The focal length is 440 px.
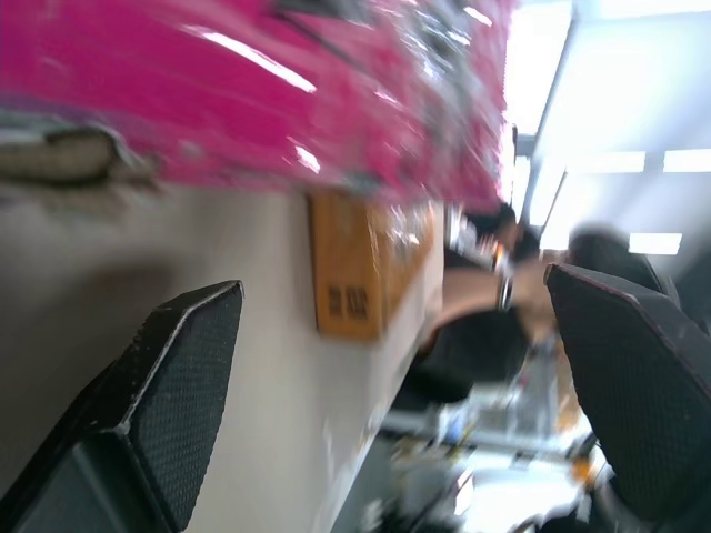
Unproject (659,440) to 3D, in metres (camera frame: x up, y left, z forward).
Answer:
(-0.025, -0.043, 0.062)

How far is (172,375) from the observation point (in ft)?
0.208

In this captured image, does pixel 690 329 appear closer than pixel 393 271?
Yes

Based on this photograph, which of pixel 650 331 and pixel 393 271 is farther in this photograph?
pixel 393 271

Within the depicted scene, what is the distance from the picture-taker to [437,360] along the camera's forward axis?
92.2cm

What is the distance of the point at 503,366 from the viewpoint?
0.900m

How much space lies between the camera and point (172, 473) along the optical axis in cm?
6.3

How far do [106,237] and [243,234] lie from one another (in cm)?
4.1

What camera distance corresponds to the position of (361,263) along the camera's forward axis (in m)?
0.169

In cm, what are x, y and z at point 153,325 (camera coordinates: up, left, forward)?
(-0.9, 3.0, 6.6)

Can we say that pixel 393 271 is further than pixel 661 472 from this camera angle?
Yes

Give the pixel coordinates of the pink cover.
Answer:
(279,88)

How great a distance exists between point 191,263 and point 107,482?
0.050 meters

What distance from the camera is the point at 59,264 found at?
6.8 centimetres

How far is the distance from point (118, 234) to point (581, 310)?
0.283 feet

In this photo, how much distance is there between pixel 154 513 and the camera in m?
0.061

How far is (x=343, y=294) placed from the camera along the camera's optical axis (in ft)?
0.572
